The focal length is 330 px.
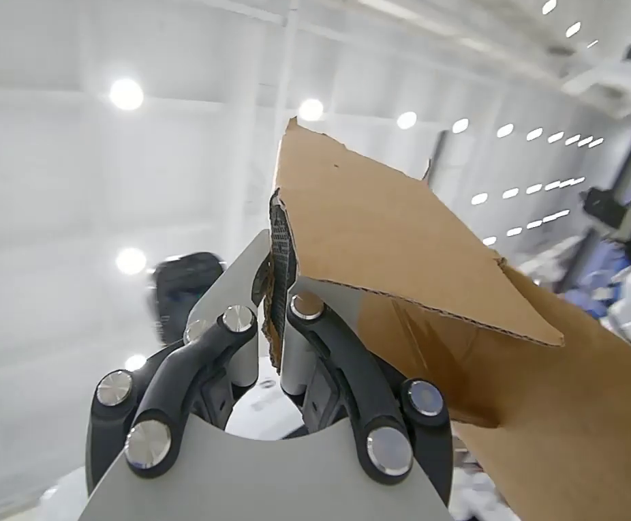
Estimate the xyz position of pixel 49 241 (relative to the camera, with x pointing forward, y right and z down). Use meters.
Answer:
(3.006, -2.679, -0.157)

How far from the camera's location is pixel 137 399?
0.072m

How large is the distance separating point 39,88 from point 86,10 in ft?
2.638

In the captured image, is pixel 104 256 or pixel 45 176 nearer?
pixel 45 176

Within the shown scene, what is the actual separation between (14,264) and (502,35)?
659.1cm

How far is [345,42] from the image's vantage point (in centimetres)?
360.9

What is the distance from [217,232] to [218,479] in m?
3.977

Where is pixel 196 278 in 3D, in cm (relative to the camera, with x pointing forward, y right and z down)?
(60.0, -22.7, 3.9)

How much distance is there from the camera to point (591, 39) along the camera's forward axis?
15.135 feet

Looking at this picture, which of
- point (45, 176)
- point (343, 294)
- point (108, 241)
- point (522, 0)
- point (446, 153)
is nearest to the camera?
point (343, 294)

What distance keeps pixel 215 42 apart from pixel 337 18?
1.456m

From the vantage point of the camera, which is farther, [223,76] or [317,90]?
[317,90]

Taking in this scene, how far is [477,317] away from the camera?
0.095 metres

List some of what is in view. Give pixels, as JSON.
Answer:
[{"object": "carton", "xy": [406, 241]}]

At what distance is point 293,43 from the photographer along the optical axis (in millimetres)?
3338

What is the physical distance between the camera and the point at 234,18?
2975 millimetres

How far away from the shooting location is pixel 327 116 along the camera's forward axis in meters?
3.883

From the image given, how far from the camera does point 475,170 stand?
5520 millimetres
